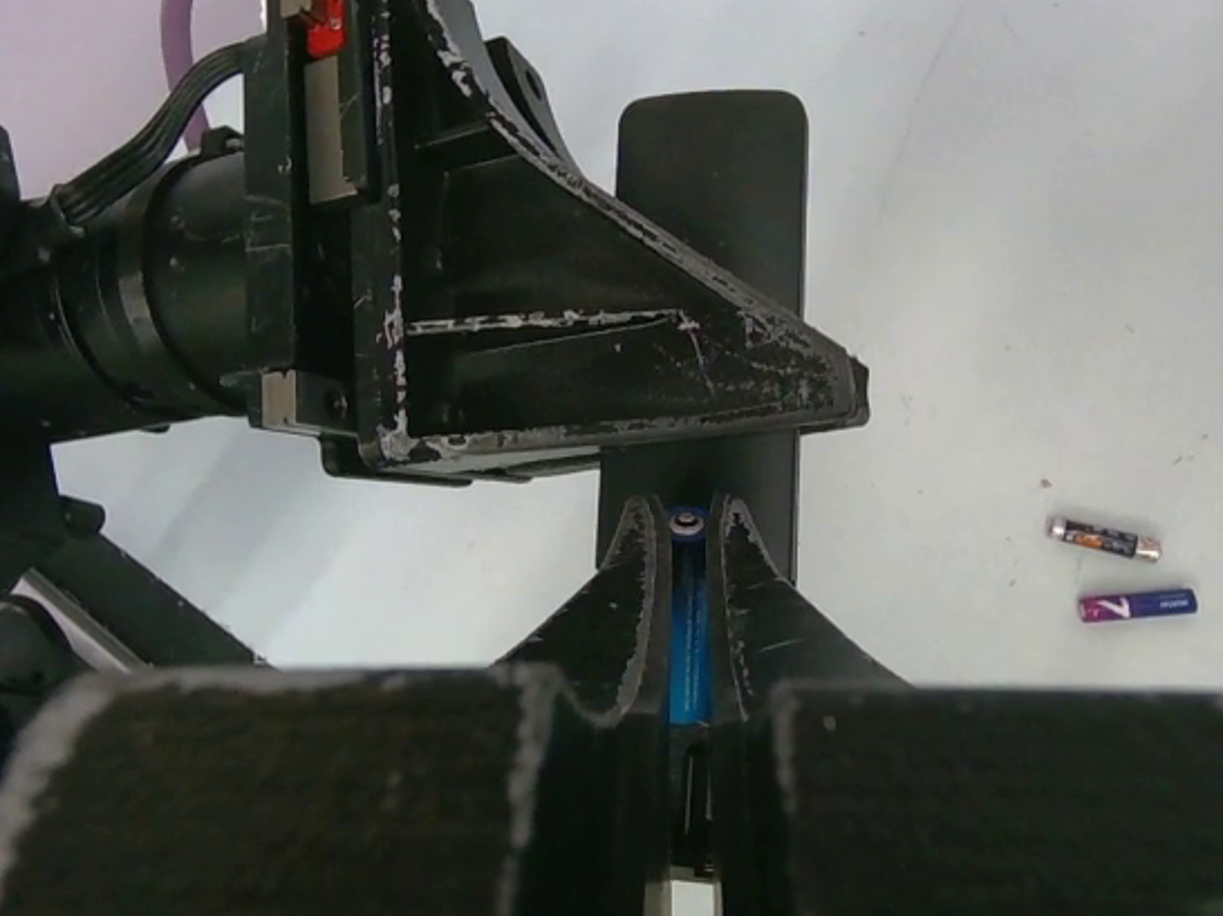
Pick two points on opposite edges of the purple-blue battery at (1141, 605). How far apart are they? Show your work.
Actual size ≈ 4.3 cm
Edges: (1081, 610), (1197, 601)
Apparent size = √((1197 - 1081)² + (610 - 601)²) = 116 px
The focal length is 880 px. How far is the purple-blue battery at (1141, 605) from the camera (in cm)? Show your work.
Distance = focal length · actual size / apparent size = 880 · 4.3 / 116 = 32.6 cm
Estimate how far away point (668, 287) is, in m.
0.146
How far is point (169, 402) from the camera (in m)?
0.193
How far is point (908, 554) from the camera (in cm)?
36.2
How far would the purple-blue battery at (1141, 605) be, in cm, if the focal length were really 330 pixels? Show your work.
Distance = focal length · actual size / apparent size = 330 · 4.3 / 116 = 12.2 cm
